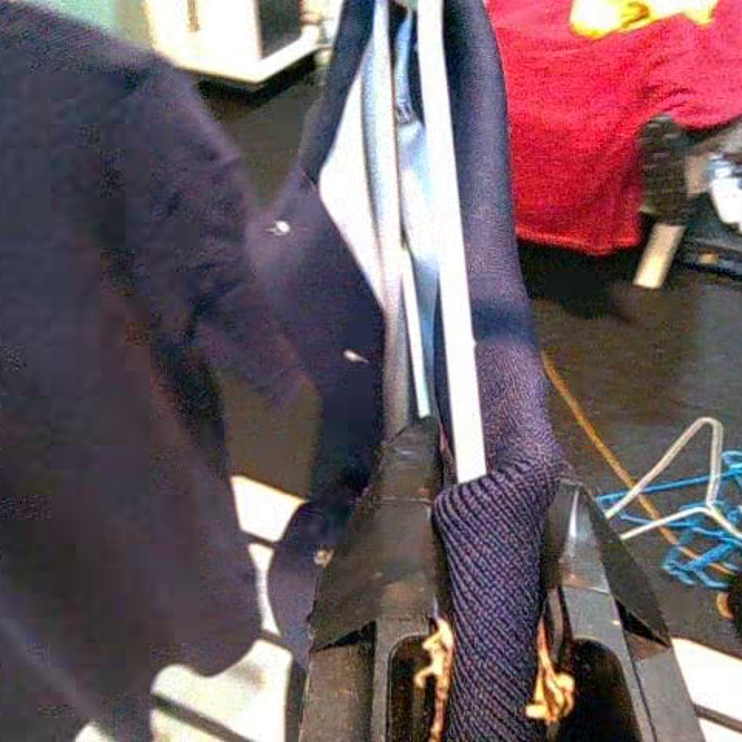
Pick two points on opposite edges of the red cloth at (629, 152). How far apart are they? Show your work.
Physical size ≈ 36.4 cm
Edge pixels: (629, 31), (629, 245)
Apparent size = 245 - 31 = 214 px
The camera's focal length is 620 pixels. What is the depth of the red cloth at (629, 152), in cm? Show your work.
Distance from the camera = focal length × physical size / apparent size = 620 × 36.4 / 214 = 105.5 cm
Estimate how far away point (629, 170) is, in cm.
100.9
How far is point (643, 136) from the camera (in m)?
0.948
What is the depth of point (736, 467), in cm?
100.2
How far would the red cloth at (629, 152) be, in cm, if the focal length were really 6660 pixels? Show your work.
Distance from the camera = focal length × physical size / apparent size = 6660 × 36.4 / 214 = 1132.8 cm
